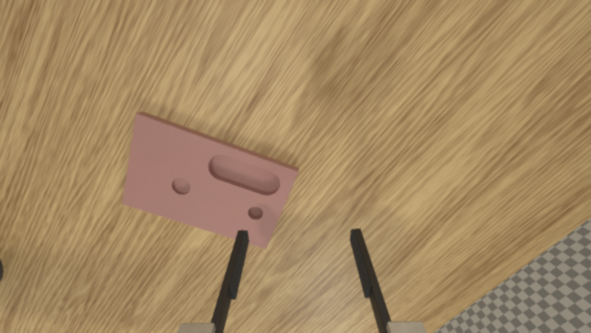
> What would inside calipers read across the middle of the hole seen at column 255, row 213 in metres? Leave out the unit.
0.012
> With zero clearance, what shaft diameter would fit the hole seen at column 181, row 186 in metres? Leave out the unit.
0.015
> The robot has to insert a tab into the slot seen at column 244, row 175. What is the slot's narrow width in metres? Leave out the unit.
0.021
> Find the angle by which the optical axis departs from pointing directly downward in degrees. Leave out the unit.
20
